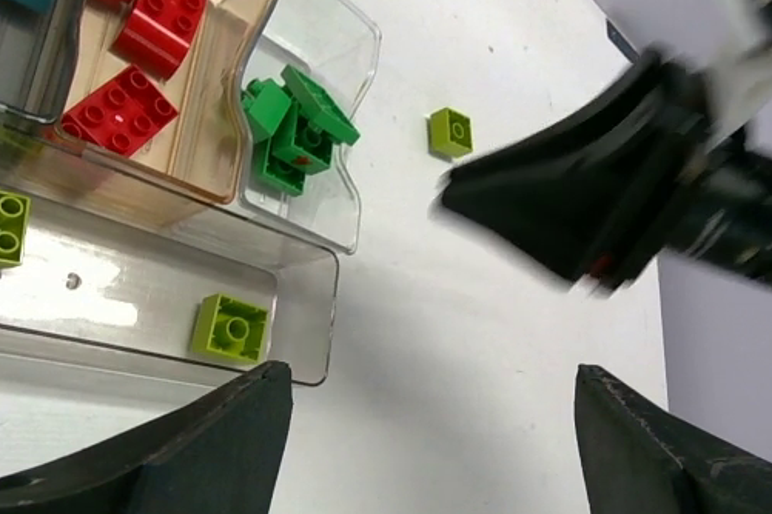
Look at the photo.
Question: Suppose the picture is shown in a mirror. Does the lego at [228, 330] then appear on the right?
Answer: Yes

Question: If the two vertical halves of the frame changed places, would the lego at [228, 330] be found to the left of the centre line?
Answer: No

